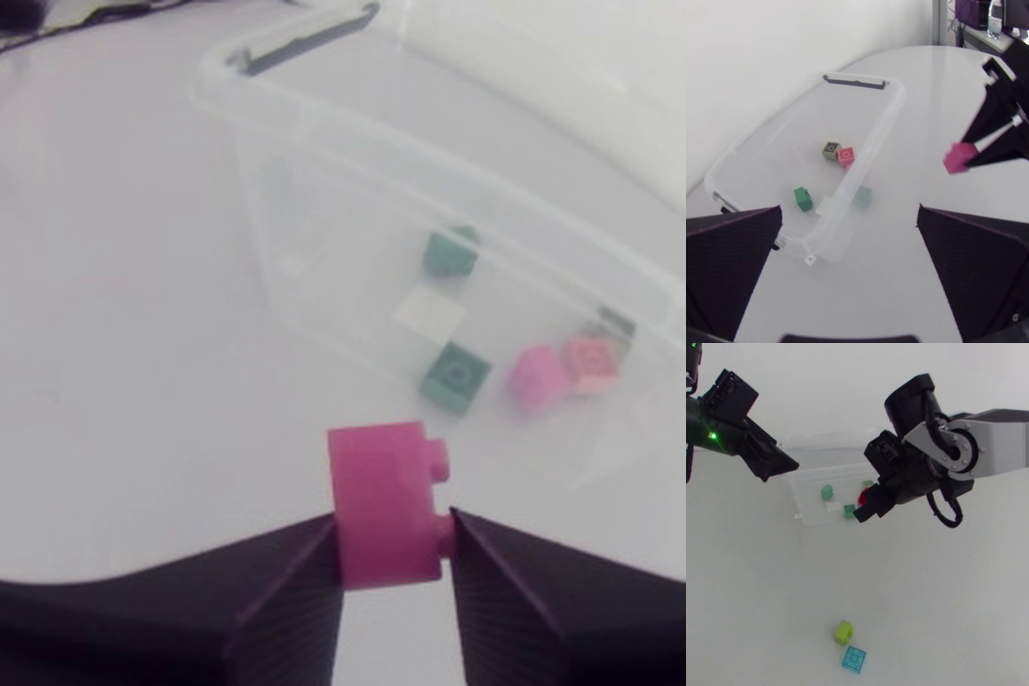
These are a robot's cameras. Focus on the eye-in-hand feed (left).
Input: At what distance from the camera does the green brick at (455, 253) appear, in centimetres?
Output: 19.8 cm
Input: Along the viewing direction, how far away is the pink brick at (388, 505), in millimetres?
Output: 96 mm
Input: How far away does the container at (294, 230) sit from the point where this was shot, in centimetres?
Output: 23.9 cm
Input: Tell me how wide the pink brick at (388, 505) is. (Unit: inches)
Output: 0.7 in
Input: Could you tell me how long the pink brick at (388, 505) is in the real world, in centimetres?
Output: 3.0 cm
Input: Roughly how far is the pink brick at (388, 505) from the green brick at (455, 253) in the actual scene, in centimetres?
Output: 12.8 cm
